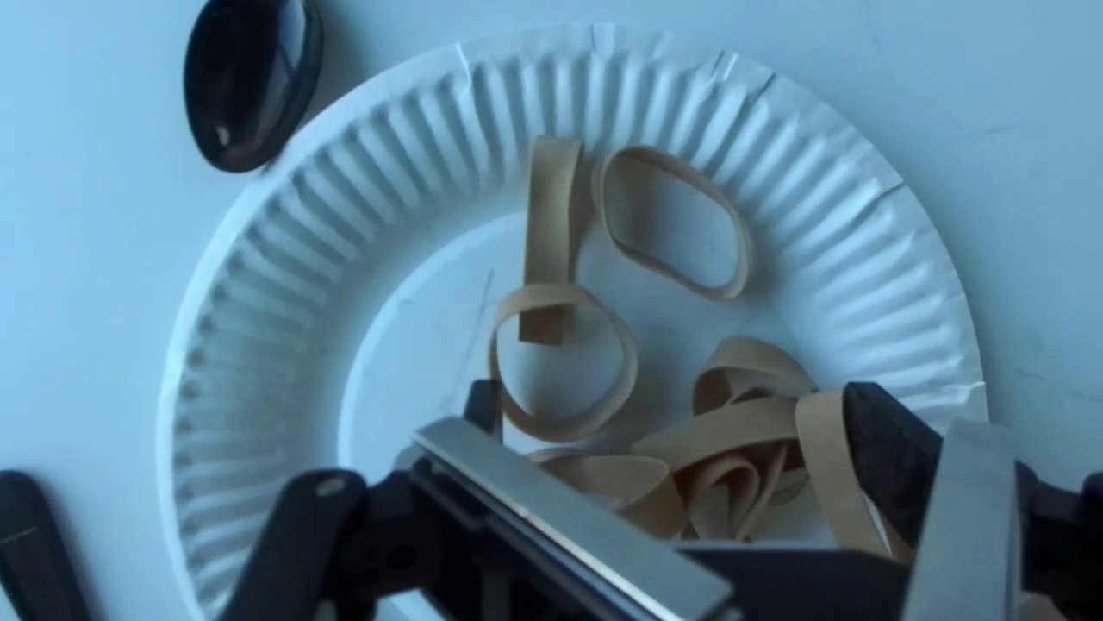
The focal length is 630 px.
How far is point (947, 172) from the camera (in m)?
0.185
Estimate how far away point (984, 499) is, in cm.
9.9
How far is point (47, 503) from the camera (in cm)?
18.4
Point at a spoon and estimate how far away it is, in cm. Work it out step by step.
Pixel: (250, 82)
Opposite edges: (183, 86), (315, 86)
Apparent span = 315 - 183 = 132 px
Actual span: about 3.3 cm
Distance = focal length * actual span / apparent span = 630 * 3.3 / 132 = 15.8 cm
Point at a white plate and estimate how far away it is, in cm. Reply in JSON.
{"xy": [414, 362], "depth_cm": 18.3}
